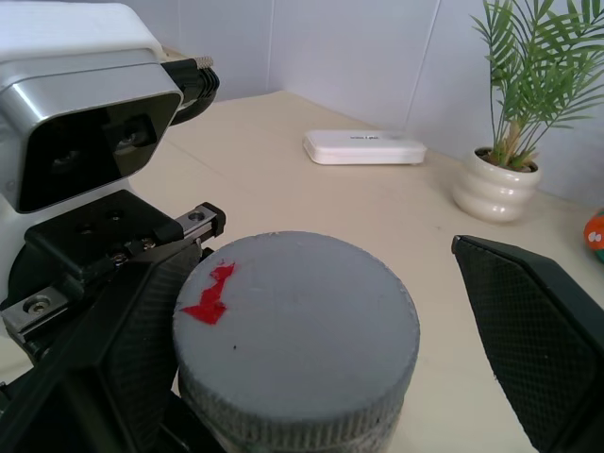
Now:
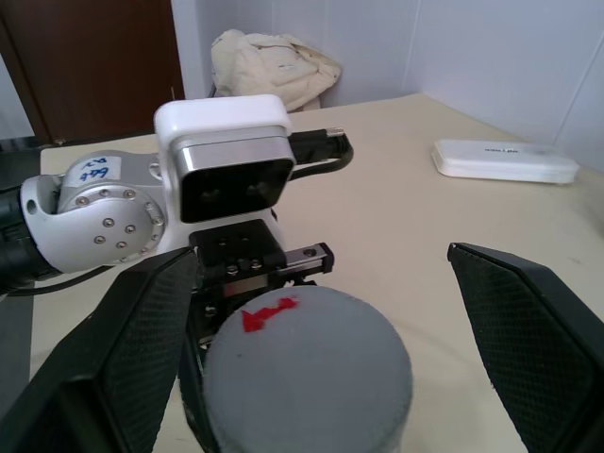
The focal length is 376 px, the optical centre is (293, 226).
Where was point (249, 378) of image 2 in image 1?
moved
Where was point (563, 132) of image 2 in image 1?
[410, 120]
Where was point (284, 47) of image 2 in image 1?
hidden
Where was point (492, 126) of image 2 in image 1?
[352, 119]
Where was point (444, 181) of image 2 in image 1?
[317, 170]
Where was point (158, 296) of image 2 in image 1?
on the gripper
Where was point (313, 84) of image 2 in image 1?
hidden
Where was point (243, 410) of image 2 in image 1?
moved
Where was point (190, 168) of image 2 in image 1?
moved
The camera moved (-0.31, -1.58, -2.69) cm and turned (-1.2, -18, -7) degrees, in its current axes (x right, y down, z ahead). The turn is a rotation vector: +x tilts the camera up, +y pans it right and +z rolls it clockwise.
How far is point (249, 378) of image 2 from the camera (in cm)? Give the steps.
In image 1: it moved, so can't triangulate
Depth by eye ≈ 8.2 cm
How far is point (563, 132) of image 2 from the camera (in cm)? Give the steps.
In image 1: (410, 120)
Lens distortion: too large to triangulate
Depth by eye ≈ 63.9 cm
